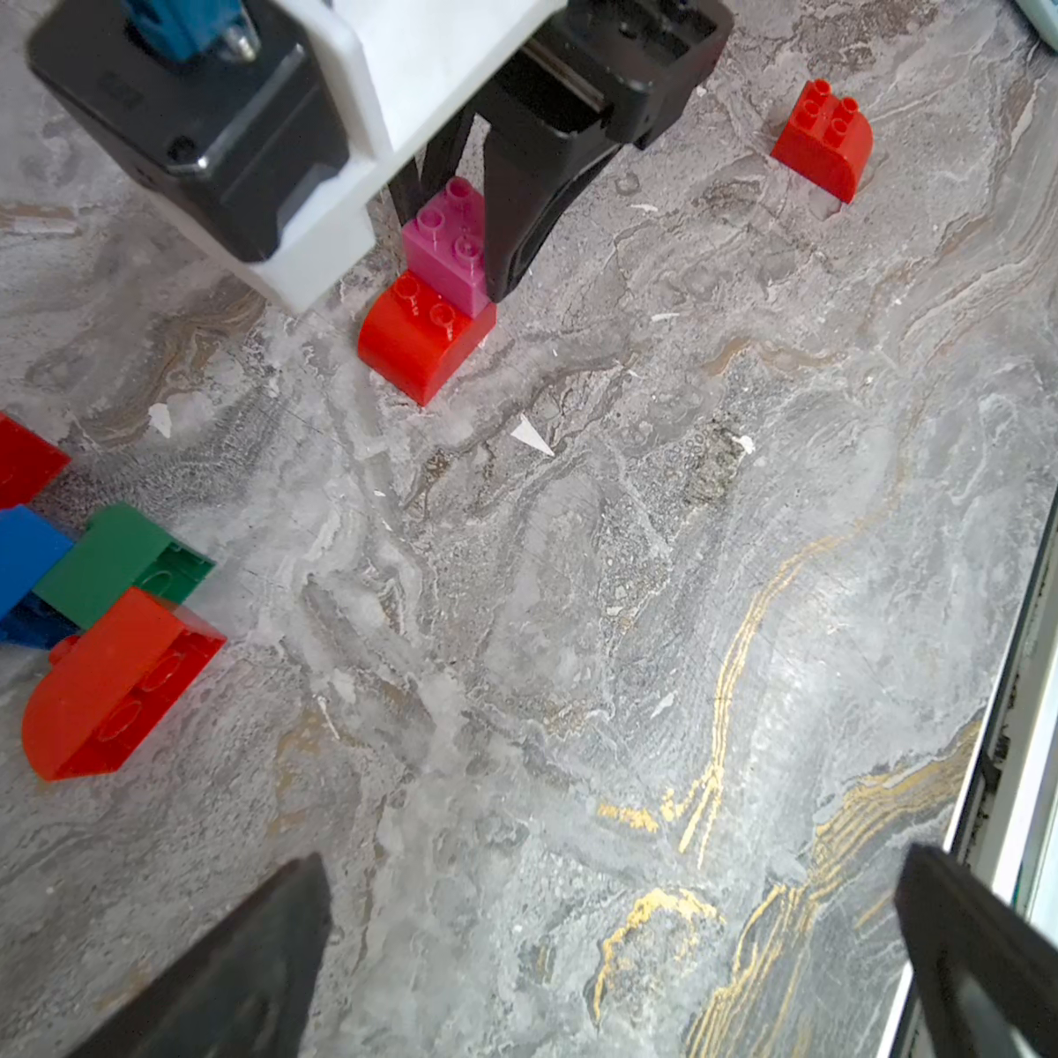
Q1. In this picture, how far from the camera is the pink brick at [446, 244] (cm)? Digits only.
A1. 20.0

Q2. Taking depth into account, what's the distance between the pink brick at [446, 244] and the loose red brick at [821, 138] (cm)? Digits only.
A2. 20.1

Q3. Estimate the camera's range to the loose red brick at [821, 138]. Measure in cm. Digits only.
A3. 28.8

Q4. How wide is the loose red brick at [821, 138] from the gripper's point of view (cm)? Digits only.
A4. 4.4

